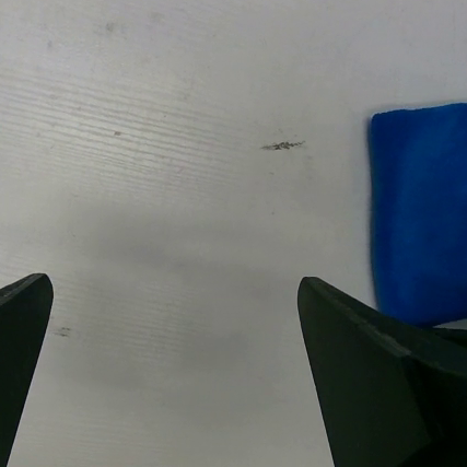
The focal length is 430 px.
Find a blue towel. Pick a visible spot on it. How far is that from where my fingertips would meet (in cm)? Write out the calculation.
Where the fingertips would meet: at (178, 283), depth ≈ 14.9 cm
Blue towel: at (458, 168), depth ≈ 29.2 cm
Forward = object depth - fingertip depth = 29.2 - 14.9 = 14.3 cm
Right of the fingertips ≈ 18.7 cm
Down from the fingertips ≈ -6.1 cm
Total distance = √(forward² + right² + down²) = √(14.3² + 18.7² + (-6.1)²) = 24.3 cm
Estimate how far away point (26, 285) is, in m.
0.129
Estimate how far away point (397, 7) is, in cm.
28.6
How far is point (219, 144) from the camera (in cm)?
27.9
